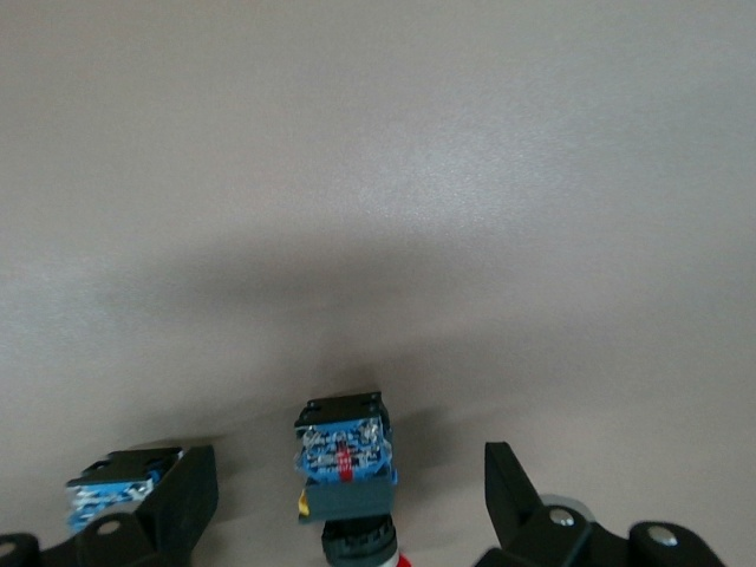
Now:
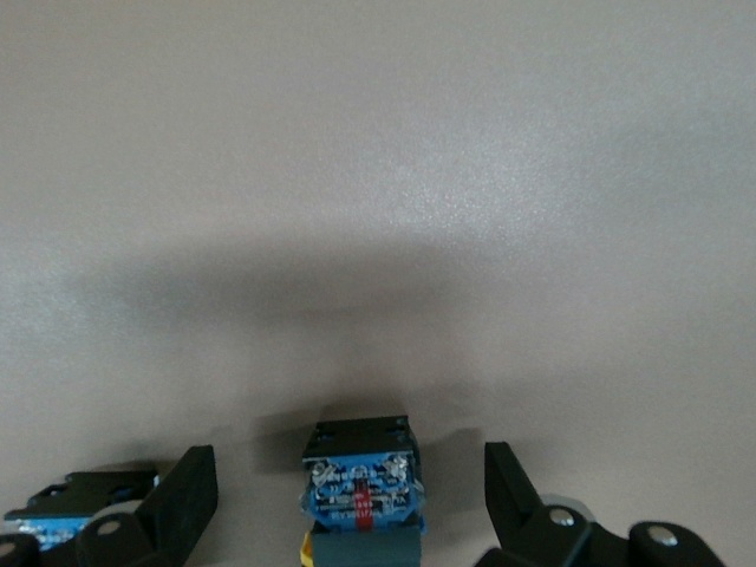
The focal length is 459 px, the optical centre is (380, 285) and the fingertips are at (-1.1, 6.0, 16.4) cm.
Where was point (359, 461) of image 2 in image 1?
[339, 427]
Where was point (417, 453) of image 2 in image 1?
[386, 419]
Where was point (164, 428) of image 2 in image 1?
[184, 412]
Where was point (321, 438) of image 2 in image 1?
[310, 411]
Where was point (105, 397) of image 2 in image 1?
[135, 389]
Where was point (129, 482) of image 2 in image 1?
[160, 456]
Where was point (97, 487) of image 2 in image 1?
[134, 461]
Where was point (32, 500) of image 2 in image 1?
[85, 472]
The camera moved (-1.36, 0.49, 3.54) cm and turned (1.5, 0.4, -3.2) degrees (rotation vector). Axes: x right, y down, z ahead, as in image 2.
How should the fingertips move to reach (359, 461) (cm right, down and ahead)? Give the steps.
Same point in image 1: (339, 427)
Lens distortion: small
Corrected for the turn = (339, 427) rotated by (-1.5, -0.4, 3.2) degrees = (327, 438)
Shift in x = 327 - 359 = -32 px
Pixels from centre = 327 - 380 = -53 px
Depth = (focal length * move right - pixels from centre * move ahead) / shift = (459 * (-1.36) - (-53) * 3.54) / (-32) = (-624.24 - (-187.62)) / (-32) = -436.62 / (-32) = 13.6 cm
Right of the camera = (x - centre x) * depth / focal length = (359 - 380) * 13.6 / 459 = -0.6 cm
Down from the camera = (y - centre y) * depth / focal length = (461 - 285) * 13.6 / 459 = 5.2 cm
Offset = (right, down, depth) - fingertips = (-0.6, 5.2, 13.6) - (-1.1, 6.0, 16.4) = (0.5, -0.8, -2.8) cm
Between the fingers? maybe
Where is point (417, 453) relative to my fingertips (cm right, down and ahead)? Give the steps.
Same point in image 1: (386, 419)
Lens distortion: small
Corrected for the turn = (386, 419) rotated by (-1.5, -0.4, 3.2) degrees = (375, 432)
Shift in x = 375 - 417 = -42 px
Pixels from centre = 375 - 380 = -5 px
Depth = (focal length * move right - pixels from centre * move ahead) / shift = (459 * (-1.36) - (-5) * 3.54) / (-42) = (-624.24 - (-17.7)) / (-42) = -606.54 / (-42) = 14.4 cm
Right of the camera = (x - centre x) * depth / focal length = (417 - 380) * 14.4 / 459 = 1.2 cm
Down from the camera = (y - centre y) * depth / focal length = (453 - 285) * 14.4 / 459 = 5.3 cm
Offset = (right, down, depth) - fingertips = (1.2, 5.3, 14.4) - (-1.1, 6.0, 16.4) = (2.3, -0.7, -2.0) cm
Between the fingers? maybe
